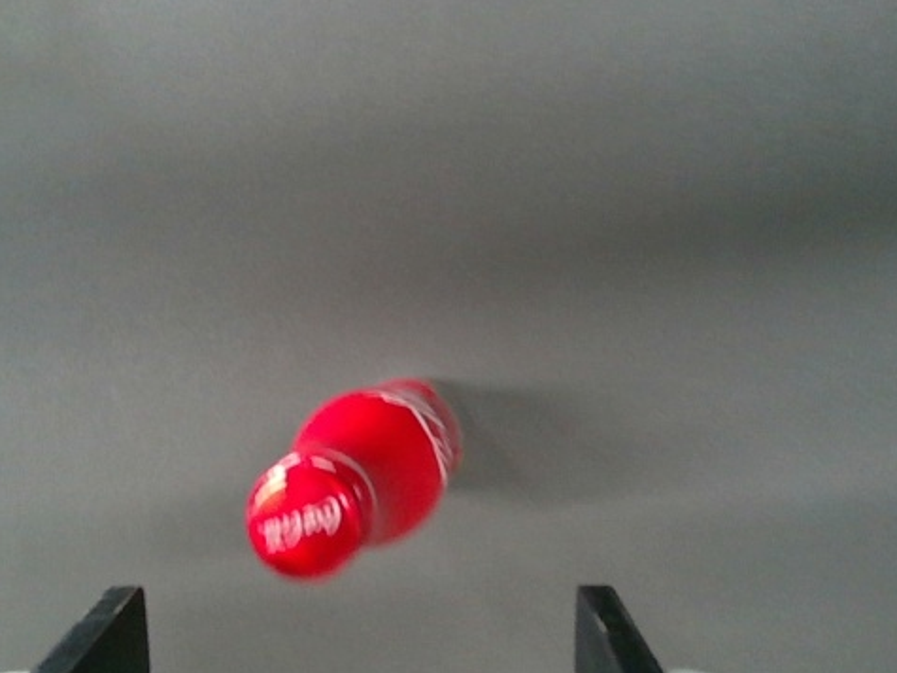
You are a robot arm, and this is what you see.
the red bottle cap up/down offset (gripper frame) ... 0.016 m up
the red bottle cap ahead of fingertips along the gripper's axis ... 0.014 m
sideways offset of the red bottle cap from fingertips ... 0.011 m left
